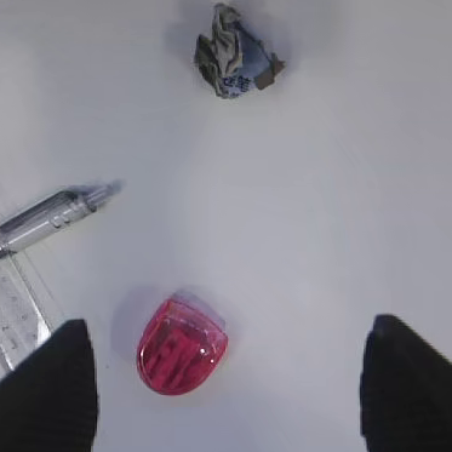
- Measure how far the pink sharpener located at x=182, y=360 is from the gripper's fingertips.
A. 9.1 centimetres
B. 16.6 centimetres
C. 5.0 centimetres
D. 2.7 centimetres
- B. 16.6 centimetres
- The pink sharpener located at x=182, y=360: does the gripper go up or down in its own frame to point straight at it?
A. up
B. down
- B. down
